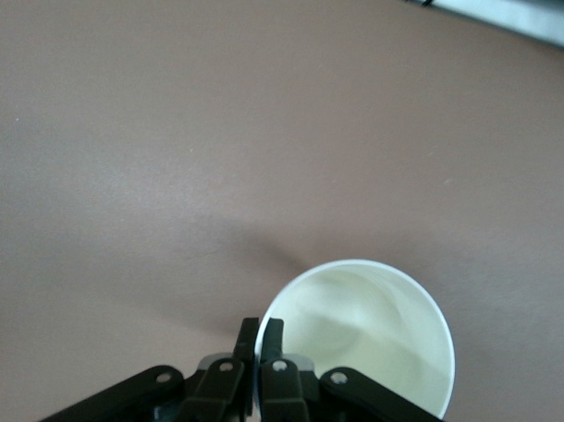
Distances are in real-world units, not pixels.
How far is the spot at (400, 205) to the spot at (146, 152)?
0.177 m

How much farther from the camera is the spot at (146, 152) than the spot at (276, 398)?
0.151 m

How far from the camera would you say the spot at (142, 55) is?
0.249 m

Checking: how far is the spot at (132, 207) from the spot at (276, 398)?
0.187 m

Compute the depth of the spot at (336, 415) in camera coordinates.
0.105 m

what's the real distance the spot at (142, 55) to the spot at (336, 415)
0.249 m

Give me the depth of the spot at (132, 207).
0.244 m

